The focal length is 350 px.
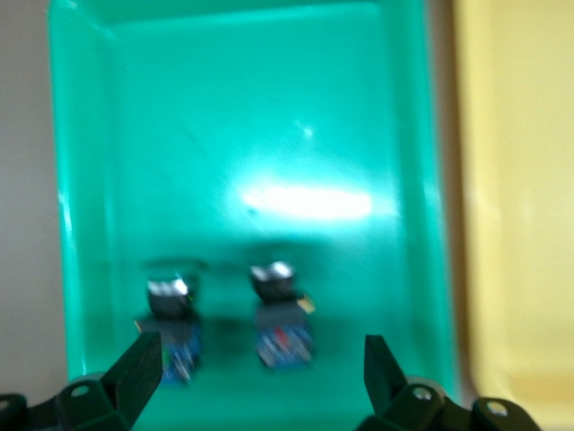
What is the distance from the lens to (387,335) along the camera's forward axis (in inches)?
9.61

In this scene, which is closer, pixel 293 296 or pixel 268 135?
pixel 293 296

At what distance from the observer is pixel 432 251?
0.226 m

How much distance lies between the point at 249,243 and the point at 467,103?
0.567 feet

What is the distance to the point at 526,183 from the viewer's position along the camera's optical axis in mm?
246

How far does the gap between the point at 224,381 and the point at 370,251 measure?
0.458 ft

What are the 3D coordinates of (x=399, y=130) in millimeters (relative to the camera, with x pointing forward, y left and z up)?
(244, -78, 61)

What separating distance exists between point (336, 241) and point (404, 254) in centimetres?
4.8

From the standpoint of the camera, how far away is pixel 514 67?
247 millimetres

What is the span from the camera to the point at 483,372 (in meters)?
0.221

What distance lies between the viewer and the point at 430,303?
0.229 m

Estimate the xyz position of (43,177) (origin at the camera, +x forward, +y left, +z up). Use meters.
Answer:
(0.255, 0.182, 0.029)

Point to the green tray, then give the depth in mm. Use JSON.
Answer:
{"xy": [269, 135], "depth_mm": 251}

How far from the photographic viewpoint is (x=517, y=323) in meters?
0.244

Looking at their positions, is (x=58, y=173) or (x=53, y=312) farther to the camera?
(x=53, y=312)

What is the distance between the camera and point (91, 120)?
246mm

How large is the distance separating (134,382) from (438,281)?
7.21 inches
